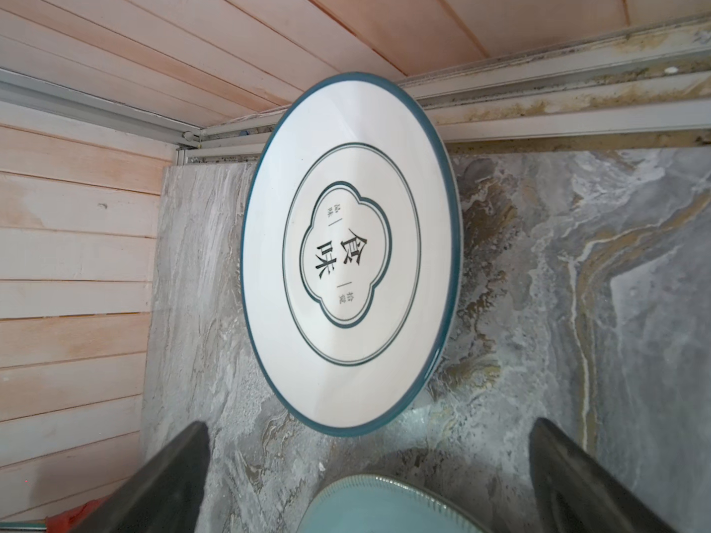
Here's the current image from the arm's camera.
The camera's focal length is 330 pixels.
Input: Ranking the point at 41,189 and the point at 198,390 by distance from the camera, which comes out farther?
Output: The point at 41,189 is deeper.
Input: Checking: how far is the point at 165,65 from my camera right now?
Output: 31.6 centimeters, roughly.
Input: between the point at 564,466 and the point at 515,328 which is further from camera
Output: The point at 515,328, I'd say.
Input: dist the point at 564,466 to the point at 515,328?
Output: Approximately 7.1 centimeters.
